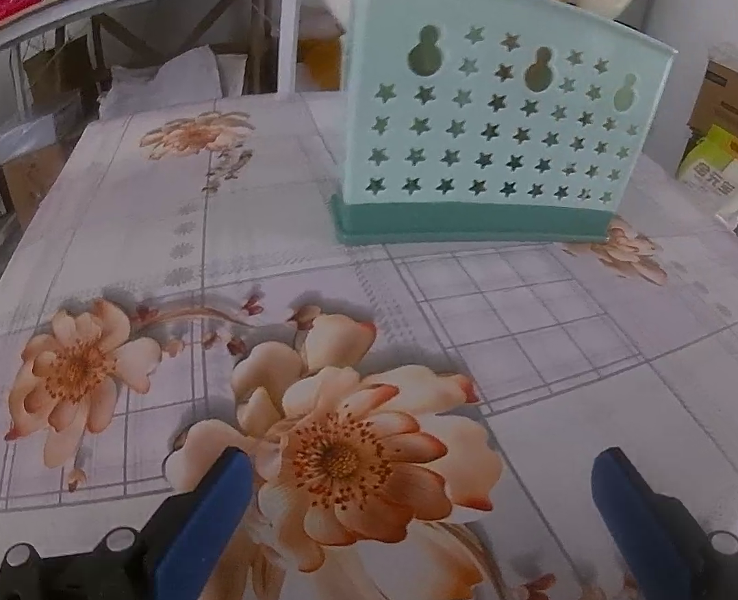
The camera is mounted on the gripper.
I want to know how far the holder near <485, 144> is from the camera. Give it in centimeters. 20.1
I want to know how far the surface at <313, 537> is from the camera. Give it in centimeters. 10.9
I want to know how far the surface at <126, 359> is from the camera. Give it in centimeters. 15.7
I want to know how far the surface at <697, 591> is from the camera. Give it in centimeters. 4.2
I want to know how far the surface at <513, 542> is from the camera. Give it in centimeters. 10.8
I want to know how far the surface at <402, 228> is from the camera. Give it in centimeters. 22.6
